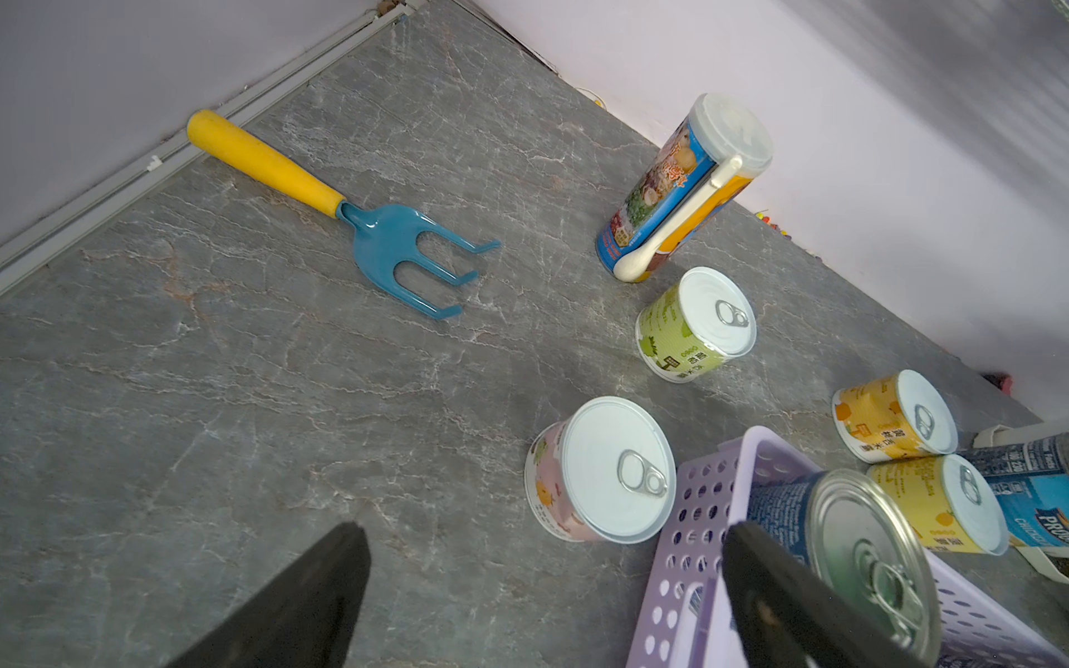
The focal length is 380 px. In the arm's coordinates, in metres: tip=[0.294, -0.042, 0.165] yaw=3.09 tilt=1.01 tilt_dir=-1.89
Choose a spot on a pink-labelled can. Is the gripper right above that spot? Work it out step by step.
Pink-labelled can: at (599, 471)
Where the gripper would land: (438, 542)
Offset right in the picture ~ 0.075 m
Offset up in the picture ~ 0.033 m
Picture right, in the arm's axes = (cos(yaw), sin(yaw)) = (cos(3.09), sin(3.09)) = (-0.999, 0.052)
Picture up, in the arm's axes = (-sin(yaw), cos(yaw)) = (-0.052, -0.999)
Move = offset right * picture right + offset up * picture up = 0.075 * (-0.999, 0.052) + 0.033 * (-0.052, -0.999) = (-0.077, -0.029) m
Target = tip + move = (0.294, -0.042) + (-0.077, -0.029) = (0.217, -0.071) m
Distance to move = sqrt((-0.077)**2 + (-0.029)**2) = 0.082 m
Lined up (within 0.02 m)? 0.082 >= 0.02, so no
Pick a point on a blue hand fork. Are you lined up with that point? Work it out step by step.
Blue hand fork: at (387, 228)
Where the gripper would land: (438, 542)
Offset right in the picture ~ -0.063 m
Offset up in the picture ~ 0.196 m
Picture right, in the arm's axes = (cos(yaw), sin(yaw)) = (cos(3.09), sin(3.09)) = (-0.999, 0.052)
Picture up, in the arm's axes = (-sin(yaw), cos(yaw)) = (-0.052, -0.999)
Move = offset right * picture right + offset up * picture up = -0.063 * (-0.999, 0.052) + 0.196 * (-0.052, -0.999) = (0.053, -0.199) m
Target = tip + move = (0.294, -0.042) + (0.053, -0.199) = (0.347, -0.241) m
Distance to move = sqrt(0.053**2 + (-0.199)**2) = 0.206 m
Lined up (within 0.02 m)? 0.206 >= 0.02, so no
